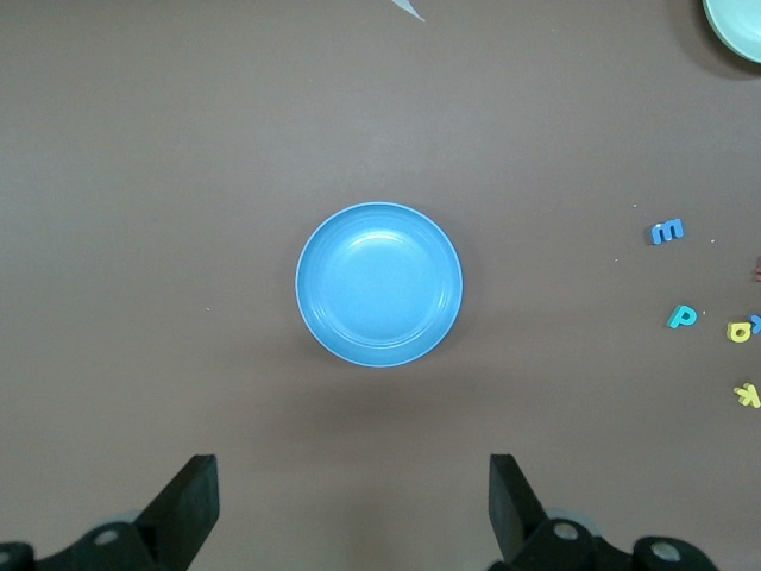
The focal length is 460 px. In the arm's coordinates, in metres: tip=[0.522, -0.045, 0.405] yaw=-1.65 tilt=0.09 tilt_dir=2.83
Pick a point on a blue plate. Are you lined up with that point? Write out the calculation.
Blue plate: pixel (378, 274)
Where the gripper would land: (382, 285)
Error right in the image ≈ -0.004 m
Error up in the image ≈ 0.013 m
Image right, in the arm's axes = (cos(yaw), sin(yaw)) = (cos(-1.65), sin(-1.65)) = (-0.079, -0.997)
Image up, in the arm's axes = (-sin(yaw), cos(yaw)) = (0.997, -0.079)
Move = error right × image right + error up × image up = -0.004 × (-0.079, -0.997) + 0.013 × (0.997, -0.079) = (0.013, 0.003) m
Goal = tip + move = (0.522, -0.045) + (0.013, 0.003) = (0.535, -0.042) m
Length of the move = √(0.013² + 0.003²) = 0.013 m
Lined up (within 0.02 m)? 0.013 < 0.02, so yes
